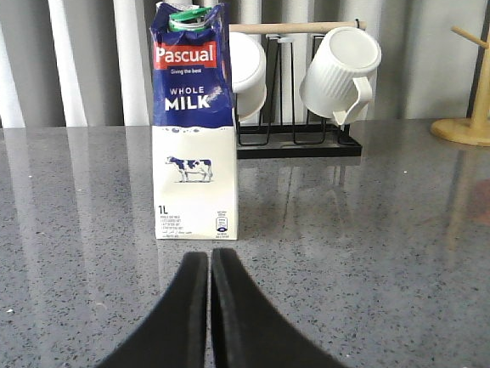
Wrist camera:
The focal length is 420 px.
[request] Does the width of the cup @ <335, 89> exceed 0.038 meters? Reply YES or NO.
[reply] YES
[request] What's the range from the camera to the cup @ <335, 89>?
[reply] ~0.534 meters
